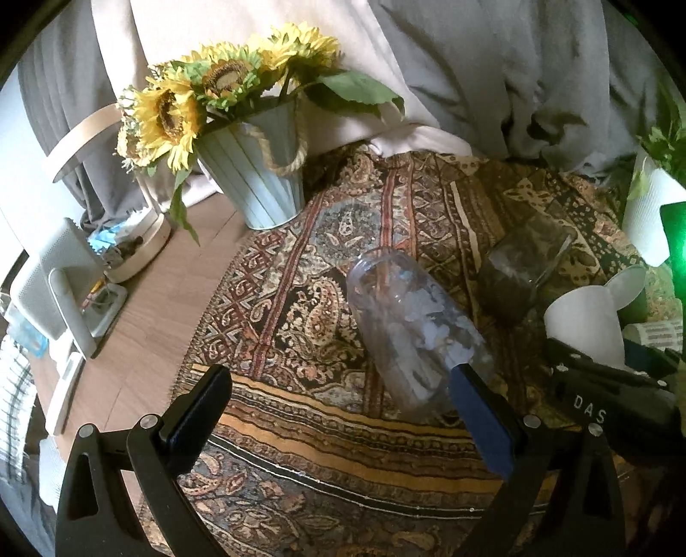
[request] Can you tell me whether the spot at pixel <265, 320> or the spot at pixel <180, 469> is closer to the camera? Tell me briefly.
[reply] Pretty sure it's the spot at pixel <180, 469>.
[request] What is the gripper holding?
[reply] Nothing; its jaws are open.
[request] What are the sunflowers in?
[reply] The sunflowers are in a light blue-grey bucket with a rope handle.
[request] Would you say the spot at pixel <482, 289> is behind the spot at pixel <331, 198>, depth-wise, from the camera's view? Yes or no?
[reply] No.
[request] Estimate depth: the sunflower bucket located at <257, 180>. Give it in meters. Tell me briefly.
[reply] Roughly 0.287 meters from the viewpoint.
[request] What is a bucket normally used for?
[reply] A bucket is normally used for holding or carrying things such as water.
